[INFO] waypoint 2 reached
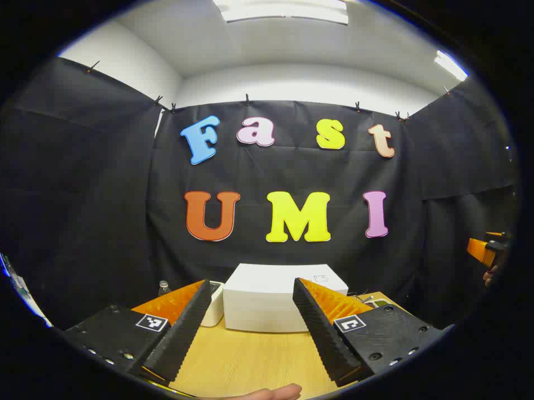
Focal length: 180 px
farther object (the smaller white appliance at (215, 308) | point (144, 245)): Point (144, 245)
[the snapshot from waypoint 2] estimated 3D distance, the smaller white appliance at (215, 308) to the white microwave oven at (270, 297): 21.5 centimetres
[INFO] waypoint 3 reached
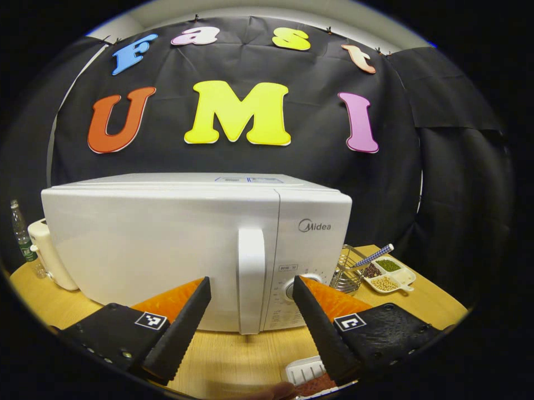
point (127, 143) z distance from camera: 46.5 centimetres
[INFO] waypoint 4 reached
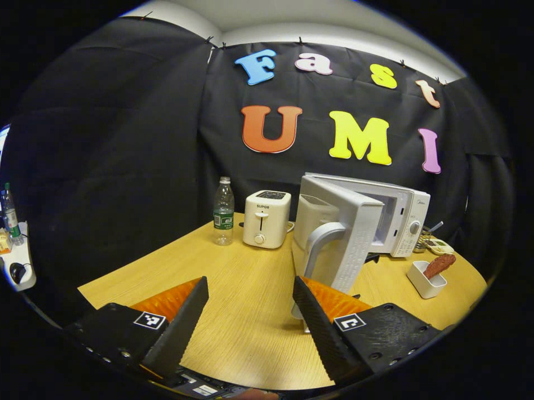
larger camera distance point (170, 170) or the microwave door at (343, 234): Point (170, 170)
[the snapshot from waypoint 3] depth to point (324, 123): 60.5 centimetres
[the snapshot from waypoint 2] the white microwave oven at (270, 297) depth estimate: 46.0 centimetres
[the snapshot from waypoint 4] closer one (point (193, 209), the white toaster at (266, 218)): The white toaster at (266, 218)
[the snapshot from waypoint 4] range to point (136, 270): 30.2 centimetres
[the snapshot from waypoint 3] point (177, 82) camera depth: 47.1 centimetres
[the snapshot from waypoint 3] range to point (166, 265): 14.4 centimetres
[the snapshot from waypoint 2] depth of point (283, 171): 97.9 centimetres
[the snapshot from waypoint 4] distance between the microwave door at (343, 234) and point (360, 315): 10.7 centimetres
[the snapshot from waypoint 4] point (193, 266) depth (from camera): 37.0 centimetres
